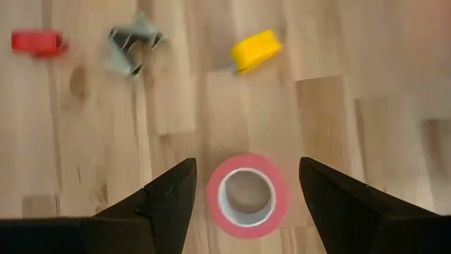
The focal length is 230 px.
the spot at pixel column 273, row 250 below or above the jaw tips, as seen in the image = below
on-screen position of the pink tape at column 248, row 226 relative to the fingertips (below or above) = below
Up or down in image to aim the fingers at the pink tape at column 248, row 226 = down
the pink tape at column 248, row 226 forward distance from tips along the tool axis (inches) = 1.4
